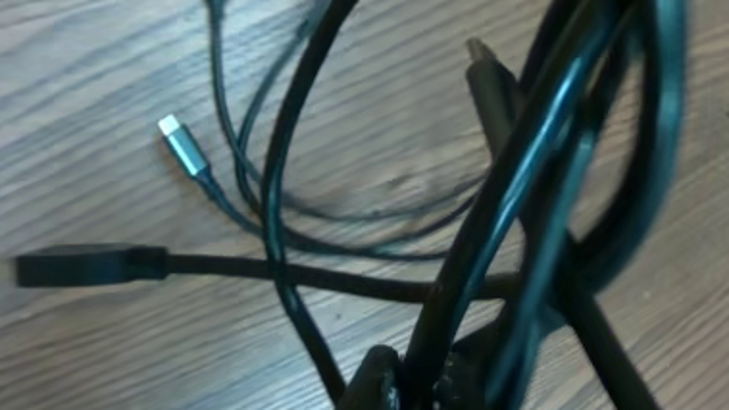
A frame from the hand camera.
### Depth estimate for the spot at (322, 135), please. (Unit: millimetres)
332 millimetres

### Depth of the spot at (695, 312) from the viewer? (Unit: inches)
15.8 inches

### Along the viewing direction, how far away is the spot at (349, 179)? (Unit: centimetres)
33.6 centimetres

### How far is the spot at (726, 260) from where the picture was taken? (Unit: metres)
0.407 metres

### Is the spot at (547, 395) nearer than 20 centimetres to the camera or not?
no

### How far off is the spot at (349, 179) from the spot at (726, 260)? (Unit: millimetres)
268 millimetres

